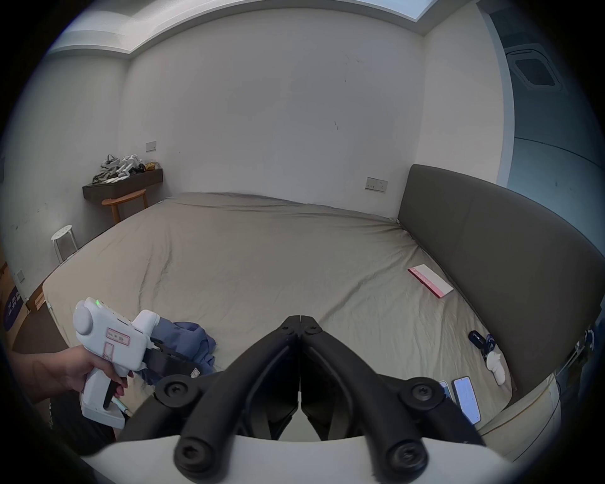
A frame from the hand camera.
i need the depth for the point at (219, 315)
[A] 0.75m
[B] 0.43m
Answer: [B] 0.43m
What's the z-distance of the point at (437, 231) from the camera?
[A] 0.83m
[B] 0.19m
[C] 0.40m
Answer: [A] 0.83m
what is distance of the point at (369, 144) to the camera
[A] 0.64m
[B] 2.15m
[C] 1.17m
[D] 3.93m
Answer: [C] 1.17m
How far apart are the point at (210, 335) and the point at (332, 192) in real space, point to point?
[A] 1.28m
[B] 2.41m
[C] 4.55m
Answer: [A] 1.28m
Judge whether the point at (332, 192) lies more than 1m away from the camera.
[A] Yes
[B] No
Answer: [A] Yes
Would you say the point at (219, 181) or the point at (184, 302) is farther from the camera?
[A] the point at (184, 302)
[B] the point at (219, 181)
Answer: [B] the point at (219, 181)
